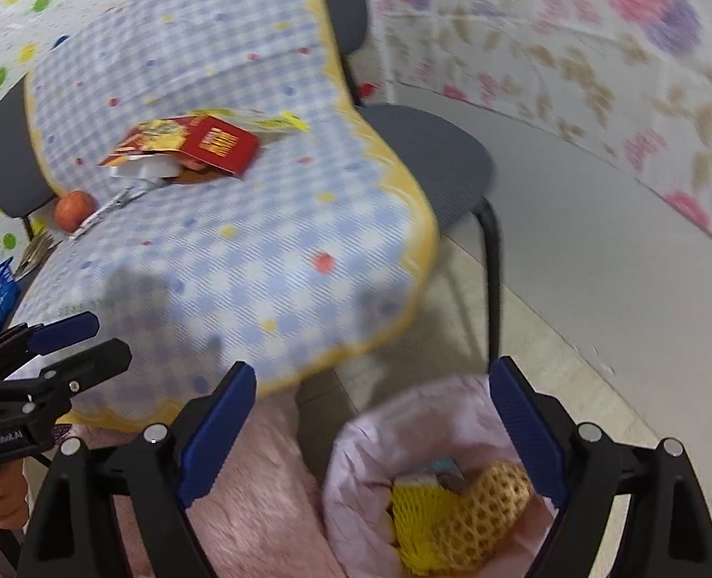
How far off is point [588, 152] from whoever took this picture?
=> 375 mm
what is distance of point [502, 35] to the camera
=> 386 mm
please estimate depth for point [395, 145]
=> 322 mm
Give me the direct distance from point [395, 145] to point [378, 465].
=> 361 mm
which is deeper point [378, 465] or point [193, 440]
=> Point [378, 465]
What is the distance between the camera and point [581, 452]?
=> 59 mm
